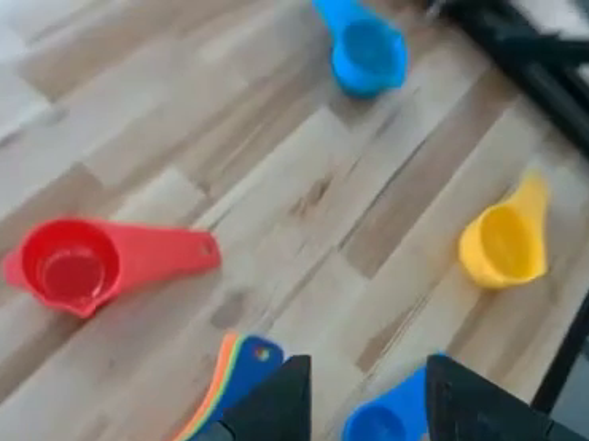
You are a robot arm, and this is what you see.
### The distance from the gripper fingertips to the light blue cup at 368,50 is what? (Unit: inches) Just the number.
17

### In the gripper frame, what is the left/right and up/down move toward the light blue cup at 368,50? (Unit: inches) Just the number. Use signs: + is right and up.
(1, 4)

